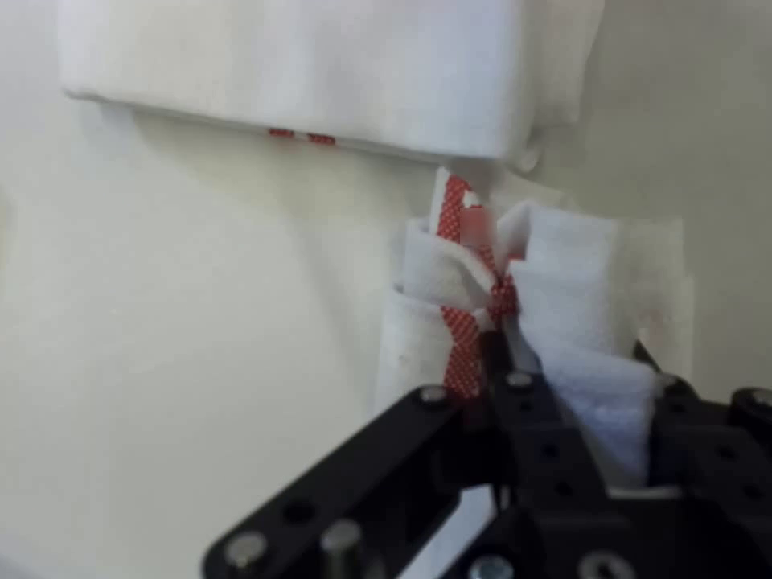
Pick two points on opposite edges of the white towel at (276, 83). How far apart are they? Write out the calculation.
Physical span ~ 16.5 cm
Edge pixels: (63, 83), (581, 83)
Apparent span = 581 - 63 = 518 px
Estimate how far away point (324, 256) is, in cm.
20.2
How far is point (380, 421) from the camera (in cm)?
11.3
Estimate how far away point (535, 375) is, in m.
0.132
